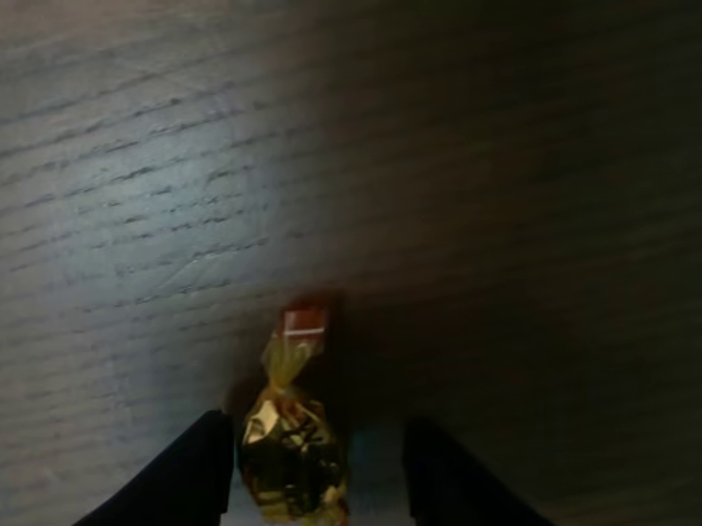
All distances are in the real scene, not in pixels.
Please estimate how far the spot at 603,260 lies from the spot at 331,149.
About 5.8 cm apart.
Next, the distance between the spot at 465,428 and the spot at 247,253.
It comes to 6.0 cm.
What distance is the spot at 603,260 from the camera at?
Maybe 9.7 cm.
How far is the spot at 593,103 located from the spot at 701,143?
Around 2.3 cm, point to point.
